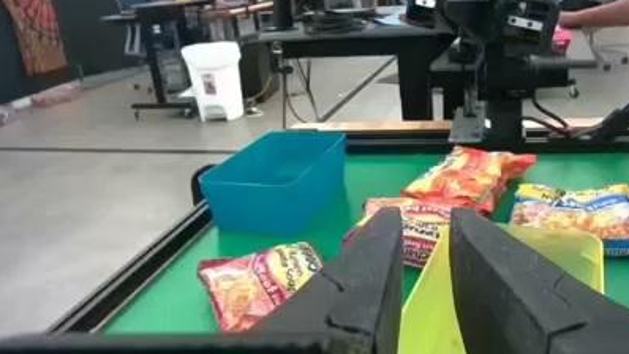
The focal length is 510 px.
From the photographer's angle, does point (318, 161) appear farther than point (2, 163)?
No

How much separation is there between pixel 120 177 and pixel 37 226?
611mm

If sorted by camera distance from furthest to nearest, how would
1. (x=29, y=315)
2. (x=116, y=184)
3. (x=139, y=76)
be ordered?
(x=139, y=76) > (x=116, y=184) > (x=29, y=315)

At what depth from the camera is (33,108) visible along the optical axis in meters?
5.499

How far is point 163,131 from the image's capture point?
4174mm

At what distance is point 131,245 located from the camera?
252.0 cm

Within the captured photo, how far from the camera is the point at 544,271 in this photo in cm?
7.3

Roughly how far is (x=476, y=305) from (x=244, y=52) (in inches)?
173.74

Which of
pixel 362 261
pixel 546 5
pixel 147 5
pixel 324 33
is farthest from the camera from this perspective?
pixel 147 5

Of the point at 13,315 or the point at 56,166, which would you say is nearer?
the point at 13,315

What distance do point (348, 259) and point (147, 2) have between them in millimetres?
4666

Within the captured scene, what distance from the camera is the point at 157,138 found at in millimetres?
4062

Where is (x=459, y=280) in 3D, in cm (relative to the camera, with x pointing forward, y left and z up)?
(9.3, -2.7, -1.9)

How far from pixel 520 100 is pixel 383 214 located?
70.4 centimetres

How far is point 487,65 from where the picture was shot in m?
0.689

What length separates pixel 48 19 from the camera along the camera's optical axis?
5.530m

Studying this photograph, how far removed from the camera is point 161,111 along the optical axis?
4.824 meters

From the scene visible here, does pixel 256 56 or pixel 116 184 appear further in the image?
pixel 256 56

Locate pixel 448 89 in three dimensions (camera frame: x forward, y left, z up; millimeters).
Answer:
(1146, -309, 202)

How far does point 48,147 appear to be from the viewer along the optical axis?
419.4 cm

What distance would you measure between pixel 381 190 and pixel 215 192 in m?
0.215

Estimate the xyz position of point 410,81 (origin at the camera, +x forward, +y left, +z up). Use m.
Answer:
(1.162, -0.223, 0.222)

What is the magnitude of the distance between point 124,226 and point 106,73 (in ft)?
12.848
